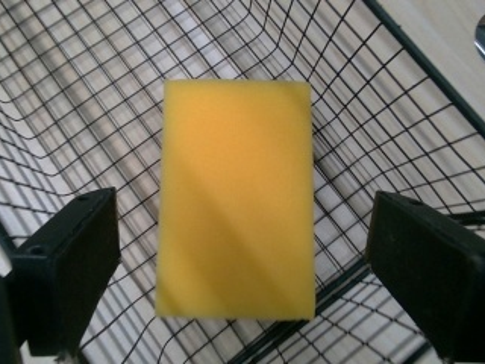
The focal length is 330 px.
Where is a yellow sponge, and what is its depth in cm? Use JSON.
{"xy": [235, 194], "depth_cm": 14.7}
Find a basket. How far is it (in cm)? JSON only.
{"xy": [31, 78], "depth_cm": 19.0}
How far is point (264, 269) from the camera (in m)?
0.141
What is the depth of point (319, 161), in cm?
18.6
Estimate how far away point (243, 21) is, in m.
0.199
